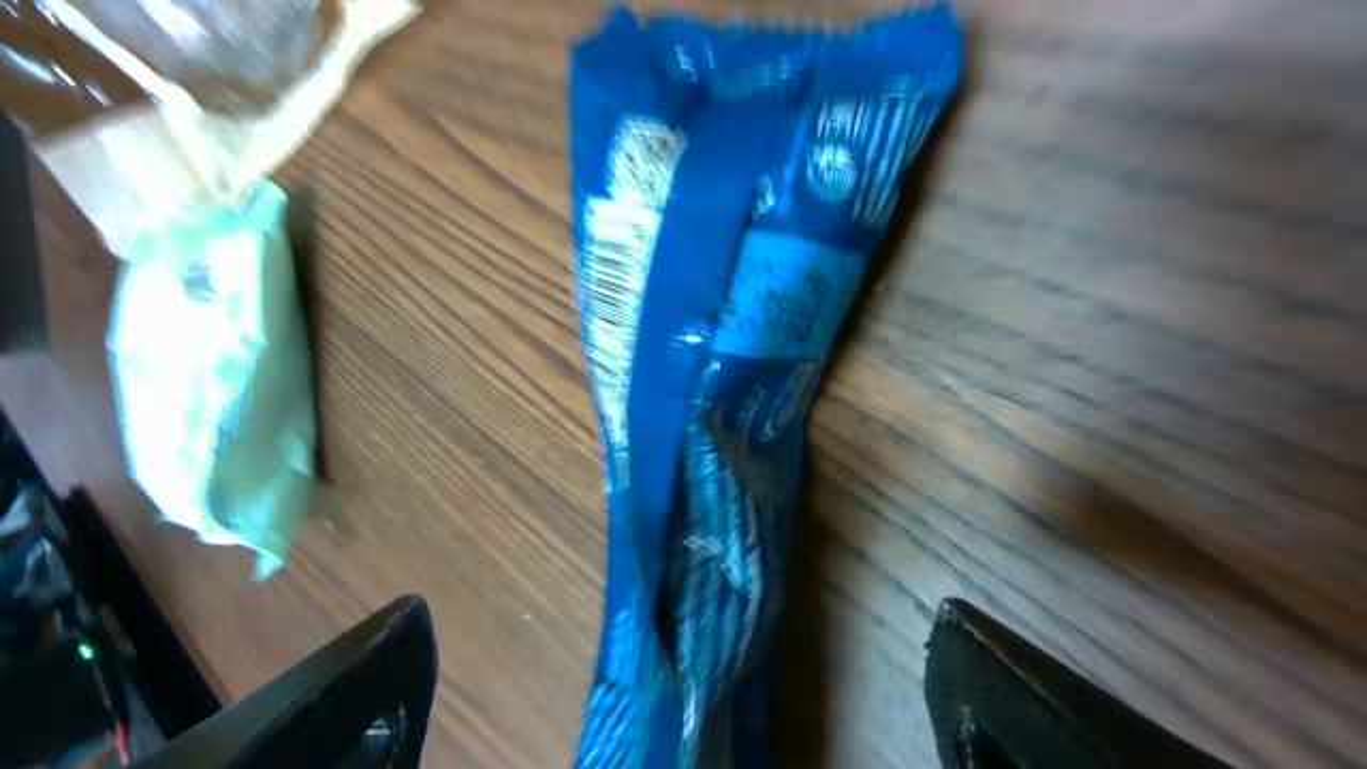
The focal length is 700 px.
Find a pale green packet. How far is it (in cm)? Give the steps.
Pixel: (210, 372)
Edge pixels: (187, 211), (237, 542)
Size in the image = √((237 − 187)² + (542 − 211)²) = 335 px
Actual size ≈ 11.3 cm
Depth = focal length × actual size / size in the image = 700 × 11.3 / 335 = 23.6 cm
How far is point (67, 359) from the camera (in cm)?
45.5
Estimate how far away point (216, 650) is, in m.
0.38
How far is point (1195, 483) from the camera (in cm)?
9.5
